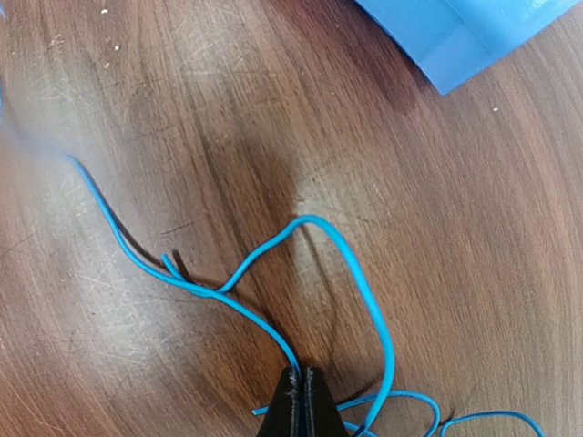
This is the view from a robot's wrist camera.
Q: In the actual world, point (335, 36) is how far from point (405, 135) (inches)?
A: 1.7 in
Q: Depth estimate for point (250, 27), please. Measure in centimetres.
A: 9.3 cm
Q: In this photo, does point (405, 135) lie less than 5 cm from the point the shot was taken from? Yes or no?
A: no
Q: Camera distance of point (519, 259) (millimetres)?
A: 104 mm
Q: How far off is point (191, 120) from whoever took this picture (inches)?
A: 3.6 in
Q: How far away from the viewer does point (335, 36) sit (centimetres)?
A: 9.6 cm
